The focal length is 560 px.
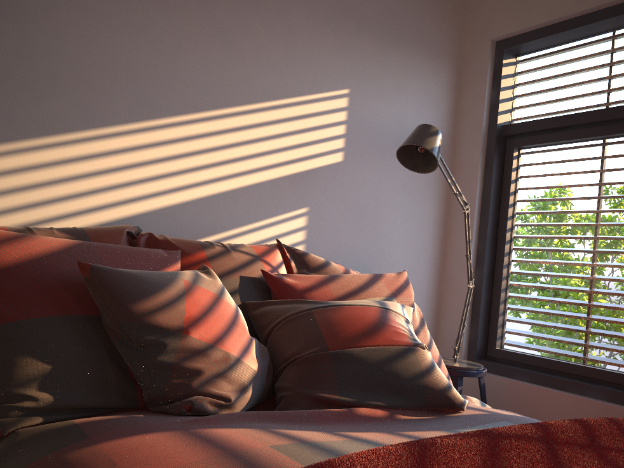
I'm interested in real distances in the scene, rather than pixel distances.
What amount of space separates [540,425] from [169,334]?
94cm

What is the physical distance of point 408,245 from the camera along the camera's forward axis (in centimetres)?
327

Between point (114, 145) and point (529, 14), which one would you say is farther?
point (529, 14)

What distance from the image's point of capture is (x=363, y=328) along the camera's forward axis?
178 cm

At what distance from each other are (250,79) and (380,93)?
2.71 ft

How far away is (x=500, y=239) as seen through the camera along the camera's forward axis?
131 inches

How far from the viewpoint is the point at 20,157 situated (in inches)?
80.5

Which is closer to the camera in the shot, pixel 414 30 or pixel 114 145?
pixel 114 145

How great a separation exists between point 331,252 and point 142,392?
5.10 ft

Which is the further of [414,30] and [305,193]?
[414,30]

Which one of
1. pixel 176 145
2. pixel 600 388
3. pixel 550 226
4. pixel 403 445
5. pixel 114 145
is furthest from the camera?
pixel 550 226

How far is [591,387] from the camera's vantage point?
2722mm

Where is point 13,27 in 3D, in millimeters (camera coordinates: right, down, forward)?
(-1060, -729, 2035)

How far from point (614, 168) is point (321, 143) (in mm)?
1496

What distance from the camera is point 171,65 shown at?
2392 mm

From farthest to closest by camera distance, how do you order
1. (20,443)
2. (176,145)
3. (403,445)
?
(176,145), (20,443), (403,445)

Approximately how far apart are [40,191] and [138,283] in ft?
2.66

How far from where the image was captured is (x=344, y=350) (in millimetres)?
1683

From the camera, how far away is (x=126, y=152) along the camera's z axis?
2.28 m

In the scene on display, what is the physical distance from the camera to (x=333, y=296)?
7.14 ft

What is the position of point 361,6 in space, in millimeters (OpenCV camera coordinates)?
(261, -1190, 3028)

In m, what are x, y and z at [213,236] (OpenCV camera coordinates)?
(-0.44, 0.01, 2.51)

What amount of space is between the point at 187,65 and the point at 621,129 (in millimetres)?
2115
